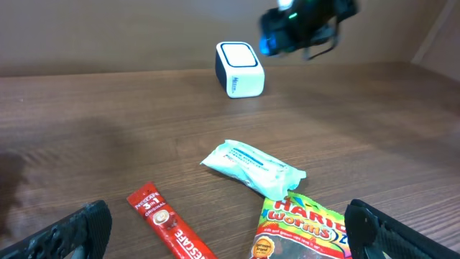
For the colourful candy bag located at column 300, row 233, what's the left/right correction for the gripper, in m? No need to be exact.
0.07 metres right
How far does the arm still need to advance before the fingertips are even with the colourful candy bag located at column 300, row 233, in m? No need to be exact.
0.10 metres
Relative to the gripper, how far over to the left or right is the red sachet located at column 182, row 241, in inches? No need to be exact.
2 inches left
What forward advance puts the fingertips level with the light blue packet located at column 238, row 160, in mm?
200 millimetres
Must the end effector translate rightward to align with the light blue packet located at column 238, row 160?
yes
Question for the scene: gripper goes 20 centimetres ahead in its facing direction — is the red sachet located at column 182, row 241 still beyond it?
no
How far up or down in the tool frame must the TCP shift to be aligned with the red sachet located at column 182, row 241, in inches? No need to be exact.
5 inches down
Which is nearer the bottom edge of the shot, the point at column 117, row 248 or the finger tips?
the point at column 117, row 248
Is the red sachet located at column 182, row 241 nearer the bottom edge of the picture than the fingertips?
yes
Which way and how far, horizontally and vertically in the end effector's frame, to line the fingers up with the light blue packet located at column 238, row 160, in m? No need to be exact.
0.01 metres right; 0.11 metres down
